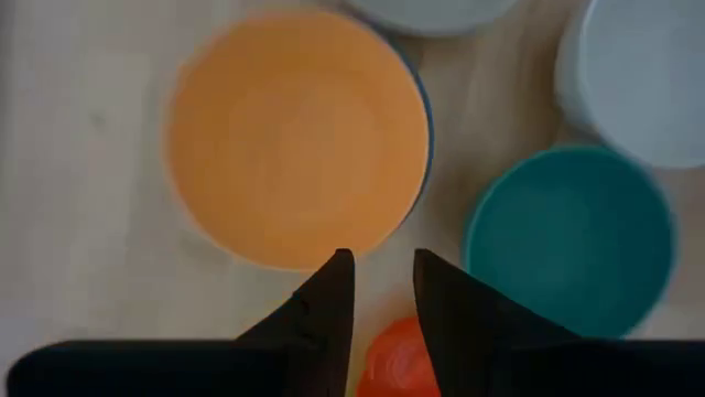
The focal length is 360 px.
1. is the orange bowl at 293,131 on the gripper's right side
Nope
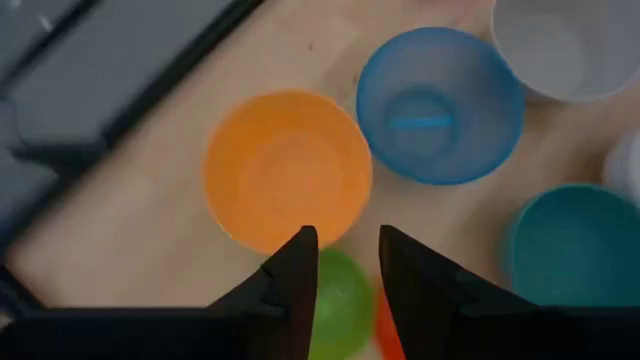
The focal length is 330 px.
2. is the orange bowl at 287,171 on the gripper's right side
Nope
